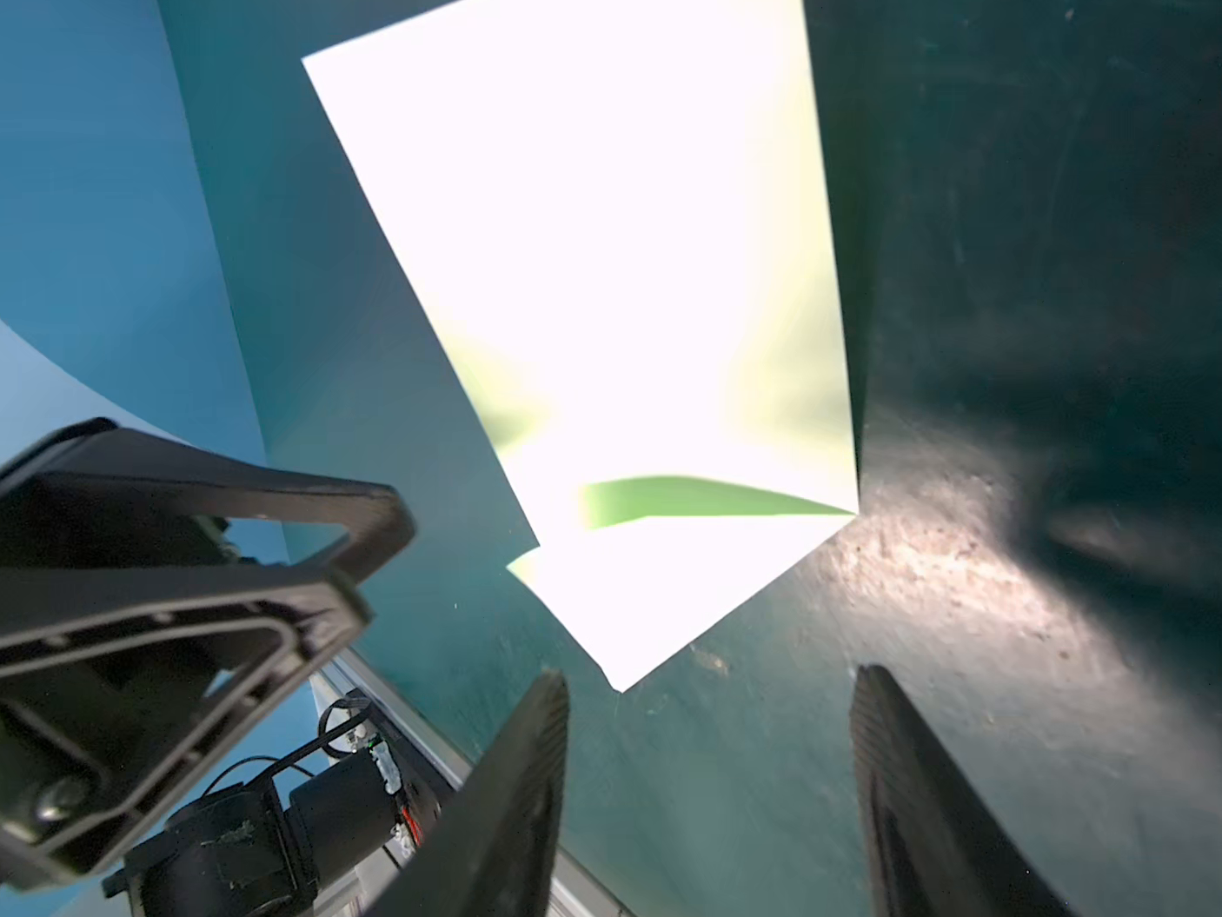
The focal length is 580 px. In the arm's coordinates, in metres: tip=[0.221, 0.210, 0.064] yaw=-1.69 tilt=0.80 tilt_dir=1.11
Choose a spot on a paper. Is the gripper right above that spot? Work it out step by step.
Paper: at (576, 125)
Spot straight below the gripper: (852, 571)
Offset right in the image ~ -0.050 m
Offset up in the image ~ 0.090 m
Image right, in the arm's axes = (cos(yaw), sin(yaw)) = (cos(-1.69), sin(-1.69)) = (-0.119, -0.993)
Image up, in the arm's axes = (-sin(yaw), cos(yaw)) = (0.993, -0.119)
Move = offset right * image right + offset up * image up = -0.050 * (-0.119, -0.993) + 0.090 * (0.993, -0.119) = (0.095, 0.039) m
Goal = tip + move = (0.221, 0.210) + (0.095, 0.039) = (0.316, 0.249) m
Distance to move = sqrt(0.095**2 + 0.039**2) = 0.103 m
Lined up (within 0.02 m)? 0.103 >= 0.02, so no
